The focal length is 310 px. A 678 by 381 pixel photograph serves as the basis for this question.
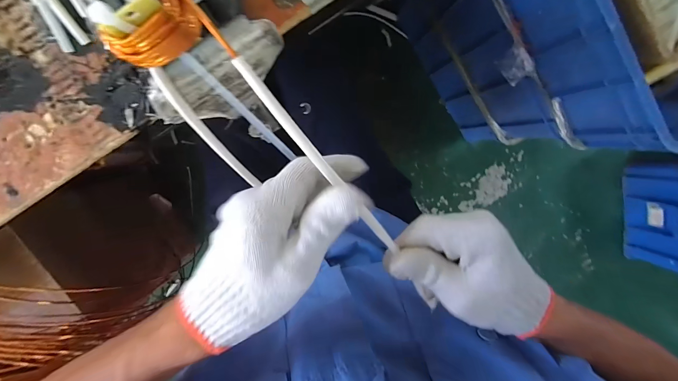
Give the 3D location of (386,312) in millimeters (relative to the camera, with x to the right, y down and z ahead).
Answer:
(53, 138, 353)

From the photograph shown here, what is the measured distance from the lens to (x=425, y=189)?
1224 millimetres

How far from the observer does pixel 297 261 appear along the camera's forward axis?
19.5cm

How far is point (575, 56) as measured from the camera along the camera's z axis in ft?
1.89

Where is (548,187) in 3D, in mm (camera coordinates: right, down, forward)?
(877, -11, 1310)

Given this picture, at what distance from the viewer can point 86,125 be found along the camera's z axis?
0.34 meters

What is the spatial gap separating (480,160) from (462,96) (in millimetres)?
278

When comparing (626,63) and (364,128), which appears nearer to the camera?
(626,63)

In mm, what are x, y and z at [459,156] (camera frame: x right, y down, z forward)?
(469, -131, 1222)

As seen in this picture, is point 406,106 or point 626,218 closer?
point 406,106

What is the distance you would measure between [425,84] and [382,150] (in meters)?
0.30

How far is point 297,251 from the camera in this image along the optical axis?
0.20 metres

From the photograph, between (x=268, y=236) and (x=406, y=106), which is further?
(x=406, y=106)

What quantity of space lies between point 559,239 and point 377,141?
0.93 metres

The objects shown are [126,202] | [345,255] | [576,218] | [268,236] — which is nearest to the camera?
[268,236]

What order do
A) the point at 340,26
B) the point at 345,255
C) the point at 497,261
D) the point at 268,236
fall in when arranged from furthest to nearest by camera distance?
1. the point at 340,26
2. the point at 345,255
3. the point at 497,261
4. the point at 268,236

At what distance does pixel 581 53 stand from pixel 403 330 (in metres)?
0.58

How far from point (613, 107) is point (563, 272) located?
3.793 feet

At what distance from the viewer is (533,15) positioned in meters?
0.60

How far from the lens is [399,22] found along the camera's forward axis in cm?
111.2

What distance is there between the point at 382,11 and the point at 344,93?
0.33 m

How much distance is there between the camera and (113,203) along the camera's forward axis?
97.8 centimetres

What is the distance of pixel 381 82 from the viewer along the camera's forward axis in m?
1.22
